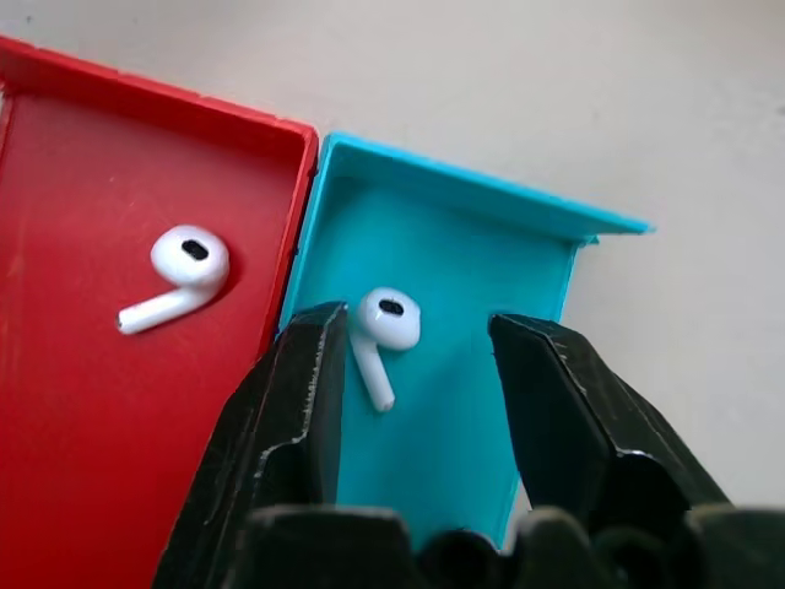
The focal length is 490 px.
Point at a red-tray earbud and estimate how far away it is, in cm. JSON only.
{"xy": [182, 273], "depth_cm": 10.6}
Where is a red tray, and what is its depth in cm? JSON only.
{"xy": [111, 404], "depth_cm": 11.6}
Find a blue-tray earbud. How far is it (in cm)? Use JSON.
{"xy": [383, 328], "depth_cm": 11.0}
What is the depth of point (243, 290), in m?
0.116
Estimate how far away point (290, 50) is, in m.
0.116
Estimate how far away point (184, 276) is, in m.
0.106
